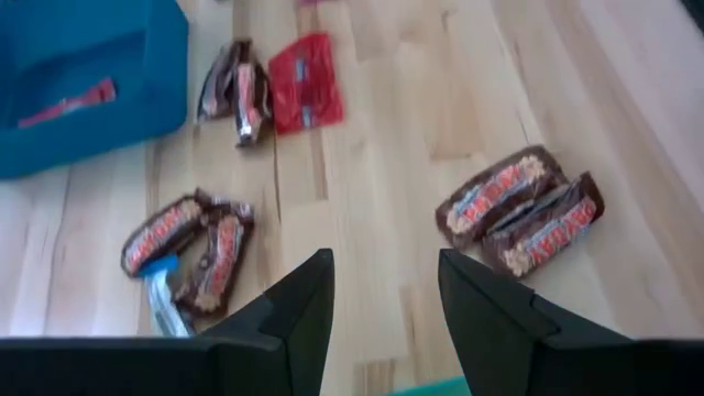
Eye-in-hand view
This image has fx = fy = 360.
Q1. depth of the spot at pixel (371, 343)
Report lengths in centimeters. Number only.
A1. 25.3

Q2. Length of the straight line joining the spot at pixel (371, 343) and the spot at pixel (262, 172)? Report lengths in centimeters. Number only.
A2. 17.3

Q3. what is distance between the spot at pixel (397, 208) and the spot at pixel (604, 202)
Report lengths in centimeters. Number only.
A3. 14.3

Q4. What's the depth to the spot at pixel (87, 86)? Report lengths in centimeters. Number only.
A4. 41.4

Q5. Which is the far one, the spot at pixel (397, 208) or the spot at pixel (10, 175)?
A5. spot at pixel (10, 175)

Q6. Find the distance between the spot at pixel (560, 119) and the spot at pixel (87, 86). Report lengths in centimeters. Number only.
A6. 50.0

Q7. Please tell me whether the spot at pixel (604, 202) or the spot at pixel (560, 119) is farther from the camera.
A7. spot at pixel (560, 119)

